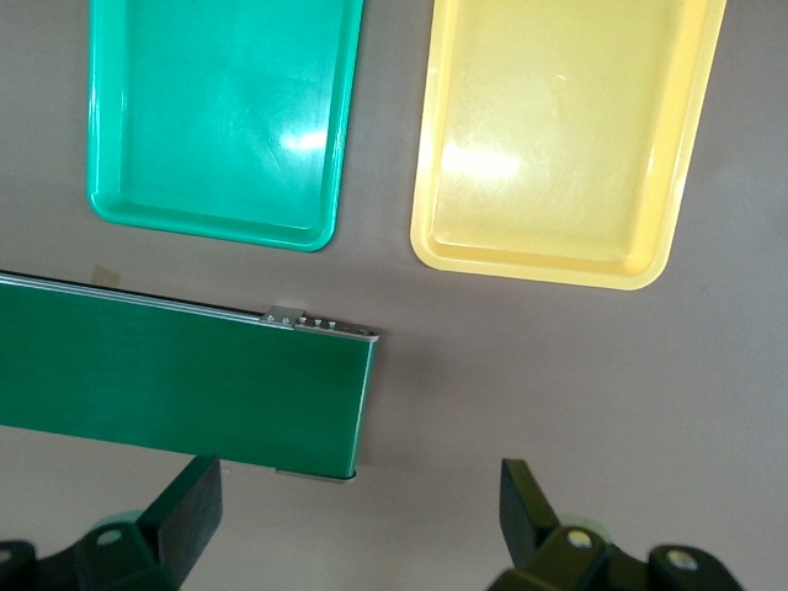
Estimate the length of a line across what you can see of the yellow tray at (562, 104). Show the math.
Actual size ≈ 26.3 cm
Opposite edges: (424, 118), (691, 146)
Size in the image = √((691 − 424)² + (146 − 118)²) = 268 px
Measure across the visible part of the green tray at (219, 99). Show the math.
Actual size ≈ 25.4 cm
Opposite edges: (89, 121), (346, 125)
Size in the image = √((346 − 89)² + (125 − 121)²) = 257 px
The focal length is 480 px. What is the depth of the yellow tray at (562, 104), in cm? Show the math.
Depth = focal length × actual size / size in the image = 480 × 26.3 / 268 = 47.1 cm
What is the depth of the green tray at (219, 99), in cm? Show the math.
Depth = focal length × actual size / size in the image = 480 × 25.4 / 257 = 47.4 cm
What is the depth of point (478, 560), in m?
0.589
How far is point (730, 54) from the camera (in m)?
0.468
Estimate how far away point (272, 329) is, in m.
0.458
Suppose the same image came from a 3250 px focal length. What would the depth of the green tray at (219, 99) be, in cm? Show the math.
Depth = focal length × actual size / size in the image = 3250 × 25.4 / 257 = 321.2 cm
